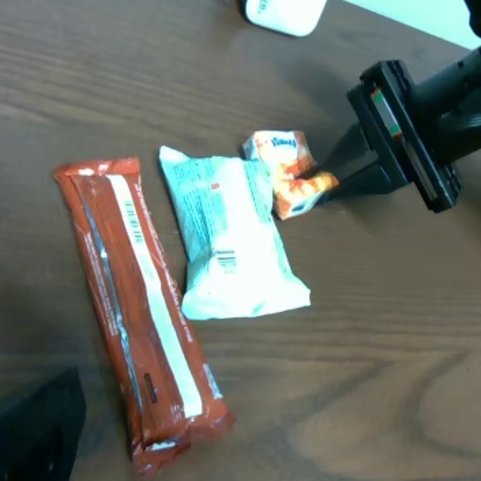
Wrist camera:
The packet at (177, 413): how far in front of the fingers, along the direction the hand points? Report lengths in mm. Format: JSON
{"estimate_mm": 80}
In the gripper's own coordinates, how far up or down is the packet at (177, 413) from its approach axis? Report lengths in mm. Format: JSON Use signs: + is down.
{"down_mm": 95}
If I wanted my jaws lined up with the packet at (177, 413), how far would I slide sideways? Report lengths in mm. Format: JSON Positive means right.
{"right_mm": -53}
